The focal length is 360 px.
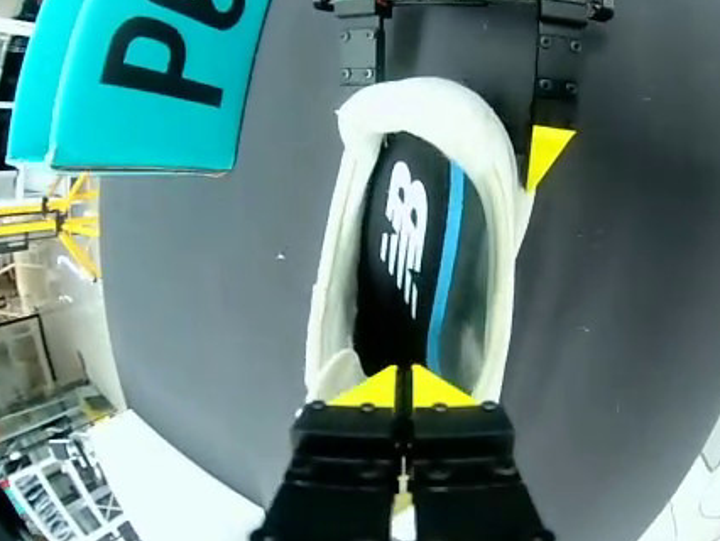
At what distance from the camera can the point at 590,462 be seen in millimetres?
189

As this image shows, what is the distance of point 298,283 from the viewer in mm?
261

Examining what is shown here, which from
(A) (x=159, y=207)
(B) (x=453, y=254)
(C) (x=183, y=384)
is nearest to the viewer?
(B) (x=453, y=254)

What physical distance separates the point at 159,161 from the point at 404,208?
0.17m

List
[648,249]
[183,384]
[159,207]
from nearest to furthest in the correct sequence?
[648,249] → [159,207] → [183,384]

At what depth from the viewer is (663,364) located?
160 mm

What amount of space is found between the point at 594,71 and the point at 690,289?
146mm

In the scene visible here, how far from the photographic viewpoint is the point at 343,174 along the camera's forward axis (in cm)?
13.9

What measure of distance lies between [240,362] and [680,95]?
1.298 feet

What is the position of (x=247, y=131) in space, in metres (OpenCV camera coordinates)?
(-0.092, -0.109, 0.259)

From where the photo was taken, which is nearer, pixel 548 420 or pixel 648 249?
pixel 648 249

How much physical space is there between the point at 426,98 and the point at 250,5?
228 millimetres

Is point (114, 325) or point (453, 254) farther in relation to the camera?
point (114, 325)

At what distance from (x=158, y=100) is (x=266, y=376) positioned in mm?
233

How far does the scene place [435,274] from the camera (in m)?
0.13

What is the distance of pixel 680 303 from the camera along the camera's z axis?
0.15 m

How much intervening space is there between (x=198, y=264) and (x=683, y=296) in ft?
1.25

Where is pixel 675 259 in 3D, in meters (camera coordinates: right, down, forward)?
(0.183, -0.002, 0.148)

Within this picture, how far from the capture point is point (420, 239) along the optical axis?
133mm

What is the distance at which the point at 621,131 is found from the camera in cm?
15.1

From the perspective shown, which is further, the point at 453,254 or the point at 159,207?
the point at 159,207

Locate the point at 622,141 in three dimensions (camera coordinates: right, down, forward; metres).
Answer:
(0.147, -0.071, 0.151)

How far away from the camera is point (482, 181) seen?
0.11 meters
